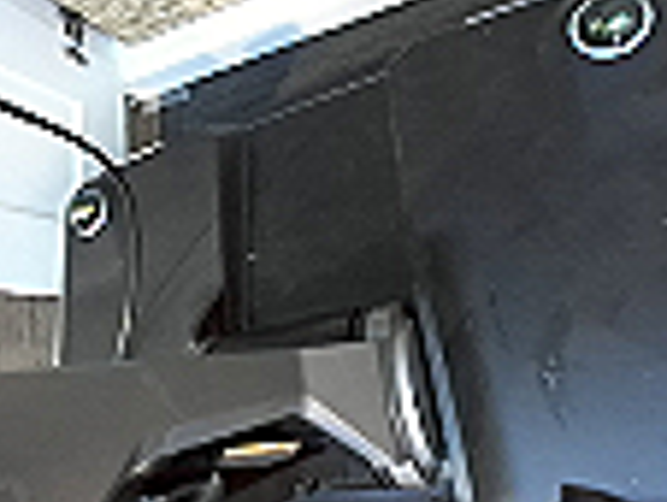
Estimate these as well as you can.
[request] whats closer to the camera the spot at (103, 286) or the spot at (575, 2)
Options: the spot at (575, 2) | the spot at (103, 286)
[reply] the spot at (575, 2)
[request] Distance between the spot at (481, 493) and the spot at (610, 180) please
Options: 16cm | 24cm
[reply] 24cm
[request] How far off is the spot at (481, 493) from whoever took this picture?
Options: 157cm | 76cm | 37cm
[reply] 37cm
[request] What is the direct line distance between the spot at (422, 286) and the spot at (575, 2)?
Options: 87cm | 26cm | 47cm | 160cm
[reply] 26cm
[request] camera to the spot at (239, 262) distance pls
Options: 52cm | 82cm | 129cm | 204cm
[reply] 52cm
[request] Who's closer to the camera, the spot at (327, 168) or the spot at (422, 286)?
Options: the spot at (422, 286) | the spot at (327, 168)
[reply] the spot at (422, 286)
[request] Could you estimate how far the spot at (610, 180) is from the camera?
Options: 38cm | 122cm | 216cm | 68cm
[reply] 38cm
[request] How far do you reckon the spot at (103, 286) is from the spot at (239, 262)?
Options: 9cm | 2cm | 17cm | 5cm
[reply] 17cm
